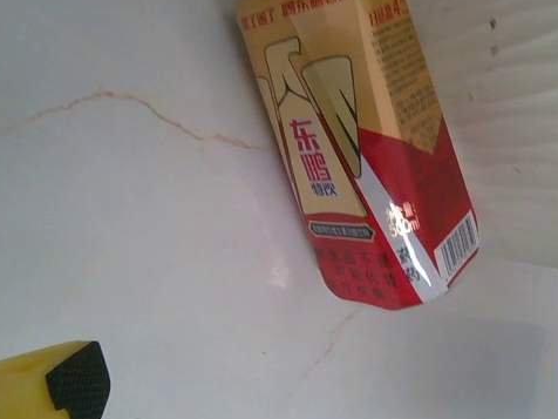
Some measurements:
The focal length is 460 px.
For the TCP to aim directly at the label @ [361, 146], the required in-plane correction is 0.010 meters right and 0.014 meters up.
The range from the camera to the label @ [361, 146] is 0.168 meters.
